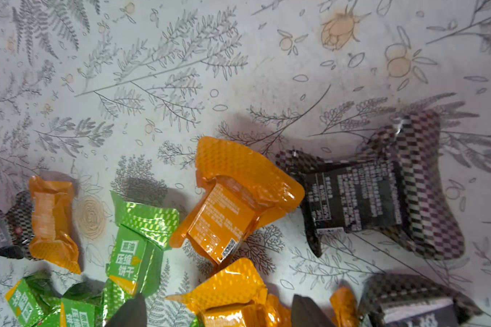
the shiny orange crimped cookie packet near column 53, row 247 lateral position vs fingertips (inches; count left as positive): 6.2
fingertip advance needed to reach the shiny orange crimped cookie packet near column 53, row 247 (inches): 4.5
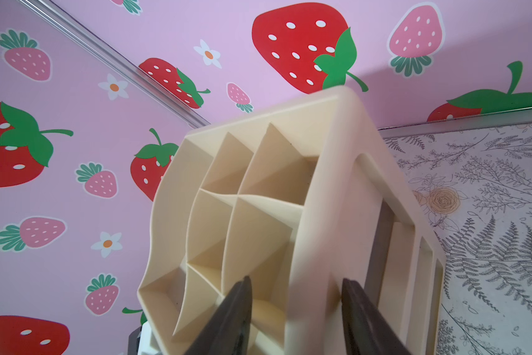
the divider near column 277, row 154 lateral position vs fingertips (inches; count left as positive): 0.5
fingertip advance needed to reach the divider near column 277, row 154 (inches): 3.0
